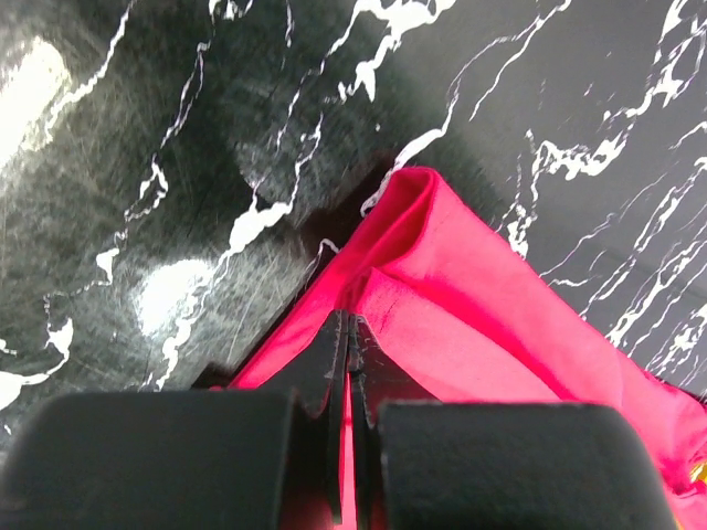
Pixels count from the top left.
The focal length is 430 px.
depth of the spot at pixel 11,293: 5.6 inches
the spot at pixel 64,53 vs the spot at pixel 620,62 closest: the spot at pixel 64,53
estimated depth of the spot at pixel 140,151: 5.5 inches
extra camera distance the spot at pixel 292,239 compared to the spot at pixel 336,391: 3.7 inches
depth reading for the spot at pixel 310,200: 6.8 inches
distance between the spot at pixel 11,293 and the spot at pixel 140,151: 2.5 inches
